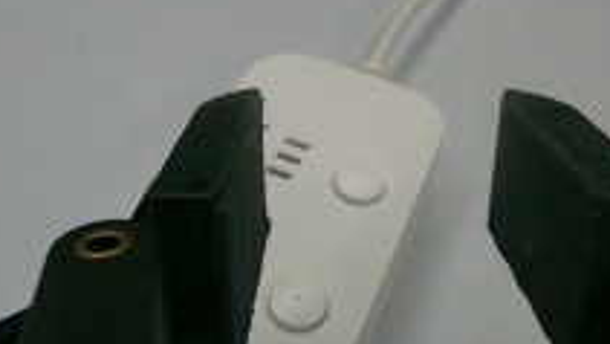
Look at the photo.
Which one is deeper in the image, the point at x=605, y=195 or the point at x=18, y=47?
point at x=18, y=47

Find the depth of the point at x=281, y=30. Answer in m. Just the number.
0.279

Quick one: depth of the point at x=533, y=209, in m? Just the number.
0.094

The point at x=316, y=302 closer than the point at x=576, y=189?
no

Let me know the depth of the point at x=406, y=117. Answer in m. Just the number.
0.201

